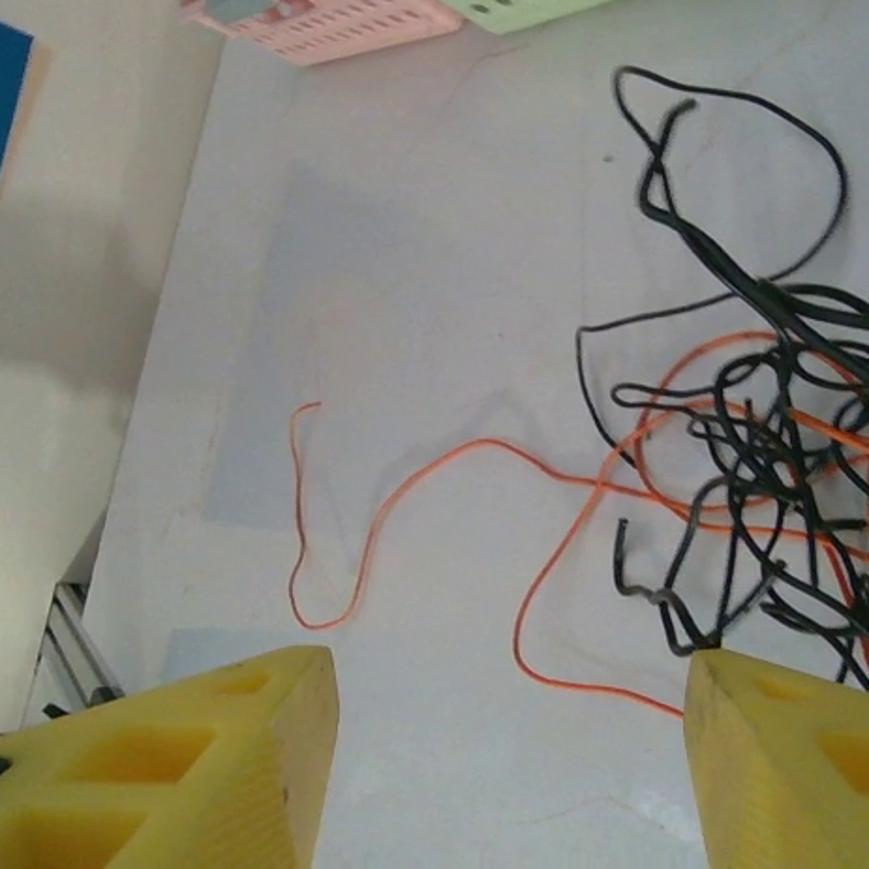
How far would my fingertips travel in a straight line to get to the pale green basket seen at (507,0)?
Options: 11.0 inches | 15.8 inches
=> 11.0 inches
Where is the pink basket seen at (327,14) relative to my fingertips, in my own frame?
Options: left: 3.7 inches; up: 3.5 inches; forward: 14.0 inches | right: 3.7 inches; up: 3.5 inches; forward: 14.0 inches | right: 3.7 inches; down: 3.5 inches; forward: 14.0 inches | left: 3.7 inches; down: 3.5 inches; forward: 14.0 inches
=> left: 3.7 inches; up: 3.5 inches; forward: 14.0 inches
